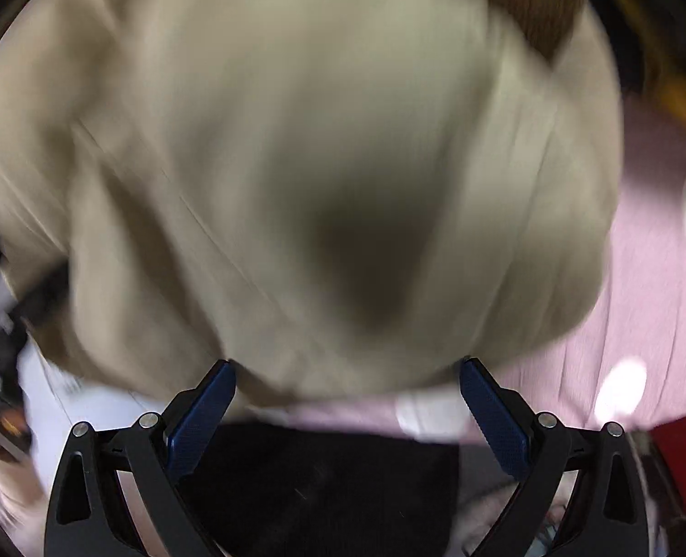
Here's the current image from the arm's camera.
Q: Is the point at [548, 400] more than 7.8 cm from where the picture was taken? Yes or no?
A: yes
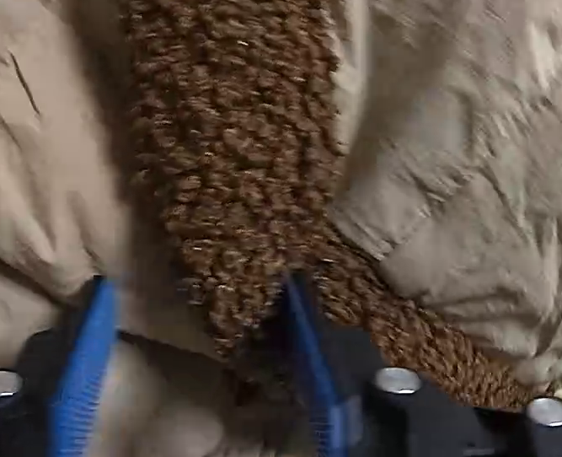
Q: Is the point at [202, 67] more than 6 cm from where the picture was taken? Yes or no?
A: yes
